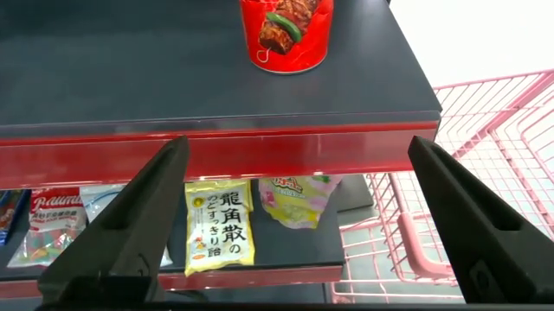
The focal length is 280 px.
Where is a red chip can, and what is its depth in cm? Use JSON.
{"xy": [287, 24], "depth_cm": 19.8}
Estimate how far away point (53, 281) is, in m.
0.060
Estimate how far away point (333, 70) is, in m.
0.229
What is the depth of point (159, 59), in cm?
24.4
